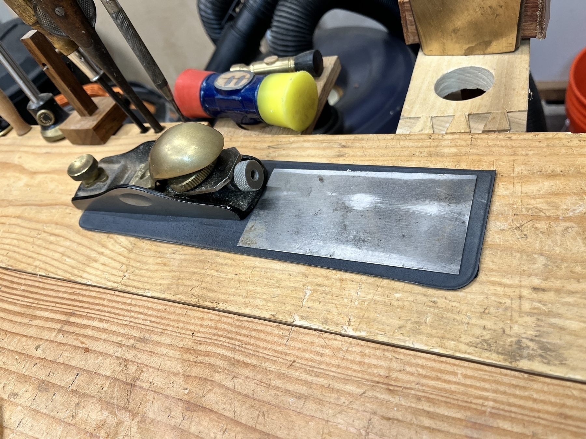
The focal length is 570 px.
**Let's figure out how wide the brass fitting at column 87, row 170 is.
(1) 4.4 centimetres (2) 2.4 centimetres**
(2) 2.4 centimetres

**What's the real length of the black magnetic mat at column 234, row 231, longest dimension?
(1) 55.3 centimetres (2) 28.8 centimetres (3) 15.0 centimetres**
(2) 28.8 centimetres

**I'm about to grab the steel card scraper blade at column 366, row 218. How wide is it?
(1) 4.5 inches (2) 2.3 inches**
(2) 2.3 inches

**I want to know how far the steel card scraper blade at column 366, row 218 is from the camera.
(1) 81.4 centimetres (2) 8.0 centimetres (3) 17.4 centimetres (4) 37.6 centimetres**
(4) 37.6 centimetres

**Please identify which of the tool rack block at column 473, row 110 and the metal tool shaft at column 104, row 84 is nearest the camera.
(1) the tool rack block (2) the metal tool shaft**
(1) the tool rack block

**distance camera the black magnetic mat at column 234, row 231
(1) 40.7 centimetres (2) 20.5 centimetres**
(1) 40.7 centimetres

